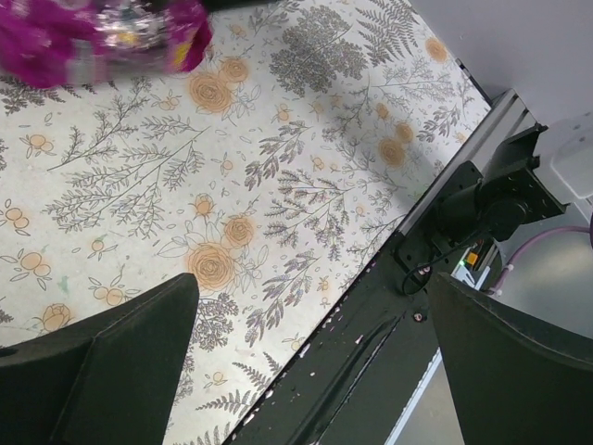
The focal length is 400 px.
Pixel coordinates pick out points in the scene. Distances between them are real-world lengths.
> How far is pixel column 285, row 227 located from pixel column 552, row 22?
49.8 centimetres
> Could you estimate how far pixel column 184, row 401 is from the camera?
30.8 centimetres
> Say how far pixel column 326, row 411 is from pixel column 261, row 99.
31.0 centimetres
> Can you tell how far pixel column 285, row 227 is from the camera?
38.8 centimetres
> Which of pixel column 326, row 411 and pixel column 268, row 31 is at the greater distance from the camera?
Pixel column 268, row 31
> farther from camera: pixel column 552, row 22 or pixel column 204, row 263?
Pixel column 552, row 22
